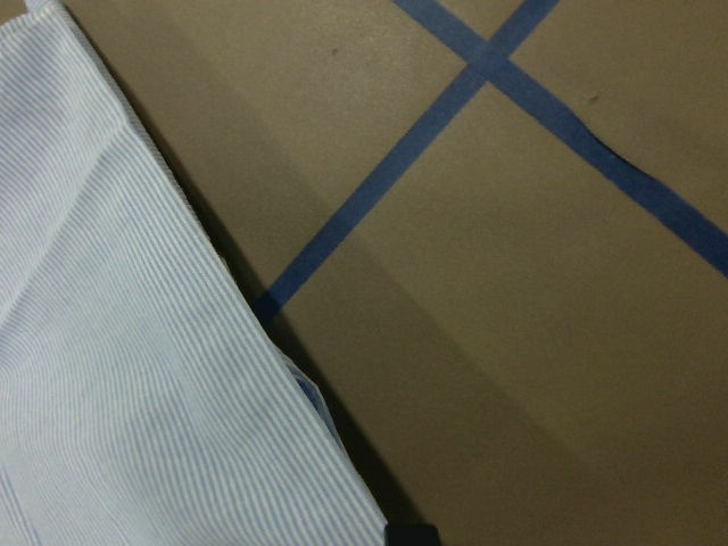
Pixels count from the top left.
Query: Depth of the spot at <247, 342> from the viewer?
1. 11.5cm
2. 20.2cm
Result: 2
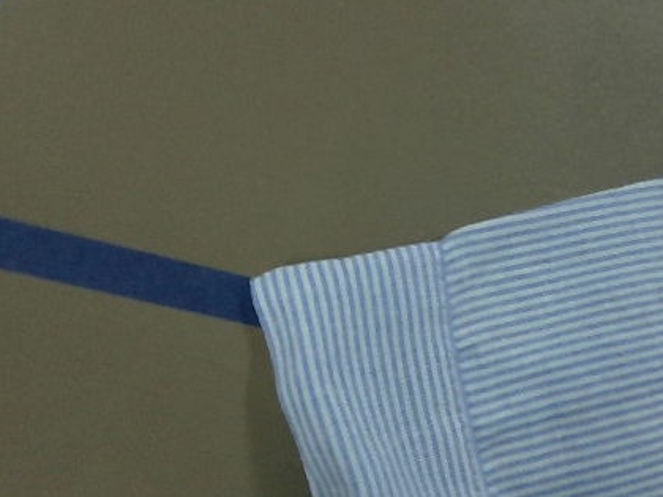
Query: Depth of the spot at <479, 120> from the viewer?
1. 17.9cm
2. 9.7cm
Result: 1
